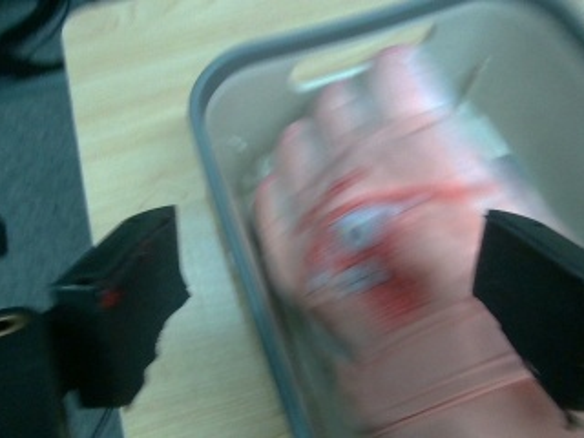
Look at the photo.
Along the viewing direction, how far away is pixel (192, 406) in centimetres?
20.3

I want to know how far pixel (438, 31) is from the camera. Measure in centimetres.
22.1

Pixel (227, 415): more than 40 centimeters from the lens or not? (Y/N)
N

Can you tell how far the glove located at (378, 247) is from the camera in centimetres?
14.7

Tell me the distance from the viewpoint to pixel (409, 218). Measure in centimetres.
14.5

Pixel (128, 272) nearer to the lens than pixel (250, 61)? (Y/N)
Y

